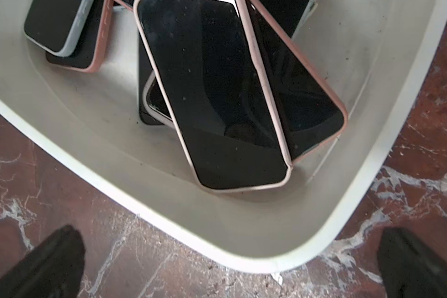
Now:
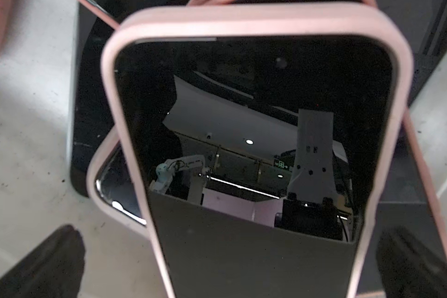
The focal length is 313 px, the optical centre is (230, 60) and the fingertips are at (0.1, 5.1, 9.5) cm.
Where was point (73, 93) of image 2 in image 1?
[137, 70]
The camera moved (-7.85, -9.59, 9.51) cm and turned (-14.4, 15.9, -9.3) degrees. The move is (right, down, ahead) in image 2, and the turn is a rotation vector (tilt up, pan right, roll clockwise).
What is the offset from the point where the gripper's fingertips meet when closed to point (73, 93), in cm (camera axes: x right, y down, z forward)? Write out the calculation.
Match in image 1: (137, 70)
Lens distortion: small
Corrected for the turn = (137, 70) rotated by (14.4, -15.9, 9.3) degrees = (32, -40)
Parallax in y = -40 - 93 = -133 px
Pixels from centre = -40 - 60 = -100 px
Depth = (focal length · move down - pixels from centre · move ahead) / parallax = (313 · (-9.59) - (-100) · 9.51) / (-133) = (-3001.67 - (-951)) / (-133) = -2050.67 / (-133) = 15.4 cm
Right of the camera = (x - centre x) · depth / focal length = (73 - 230) · 15.4 / 313 = -7.7 cm
Down from the camera = (y - centre y) · depth / focal length = (93 - 60) · 15.4 / 313 = 1.6 cm
From the fingertips = (right, down, depth) - fingertips = (-7.7, 1.6, 15.4) - (0.1, 5.1, 9.5) = (-7.8, -3.5, 5.9) cm
Would the fingertips close on that exact spot? no
